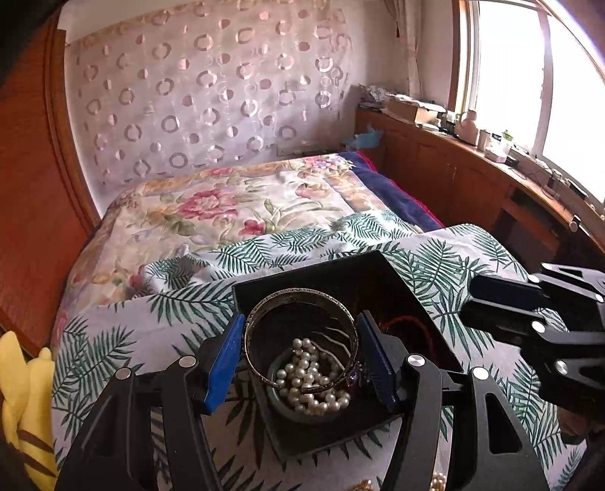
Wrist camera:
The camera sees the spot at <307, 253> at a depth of 0.649 meters.
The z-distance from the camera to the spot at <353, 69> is 1.511 meters.
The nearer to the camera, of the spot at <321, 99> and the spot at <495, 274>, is the spot at <495, 274>.
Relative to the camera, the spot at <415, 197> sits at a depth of 1.509 meters.
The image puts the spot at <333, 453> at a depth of 0.124 meters.
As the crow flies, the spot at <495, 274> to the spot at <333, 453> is 0.308 meters.
